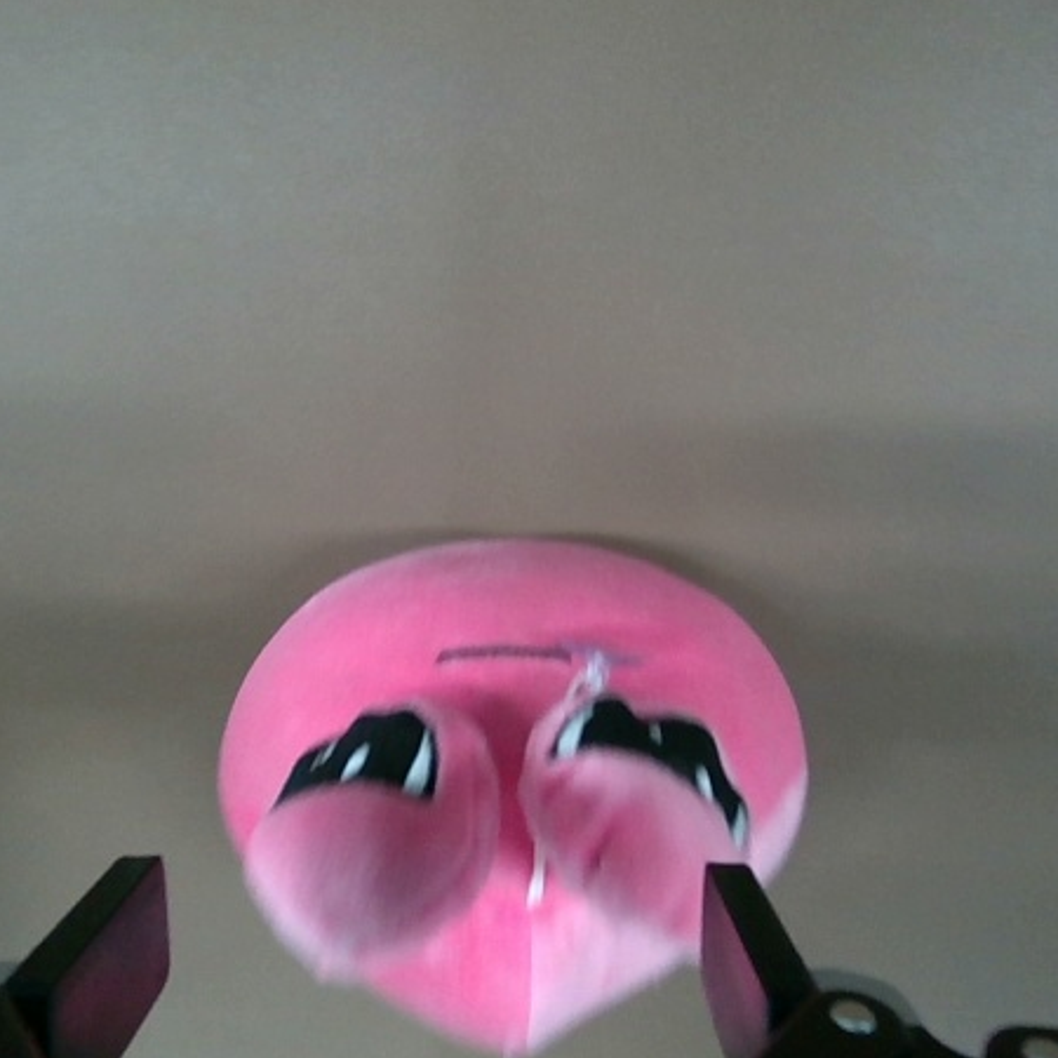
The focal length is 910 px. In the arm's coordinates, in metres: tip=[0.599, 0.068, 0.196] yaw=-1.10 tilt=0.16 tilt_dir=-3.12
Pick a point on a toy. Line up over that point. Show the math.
Toy: pixel (443, 725)
Spot straight below the gripper: (504, 584)
Error right in the picture ≈ -0.011 m
Error up in the picture ≈ -0.008 m
Picture right, in the arm's axes = (cos(yaw), sin(yaw)) = (cos(-1.10), sin(-1.10)) = (0.454, -0.891)
Picture up, in the arm's axes = (-sin(yaw), cos(yaw)) = (0.891, 0.454)
Move = error right × picture right + error up × picture up = -0.011 × (0.454, -0.891) + (-0.008) × (0.891, 0.454) = (-0.012, 0.006) m
Goal = tip + move = (0.599, 0.068) + (-0.012, 0.006) = (0.587, 0.074) m
Distance to move = √((-0.012)² + 0.006²) = 0.013 m
Lined up before moving (within 0.02 m)? 0.013 < 0.02, so yes
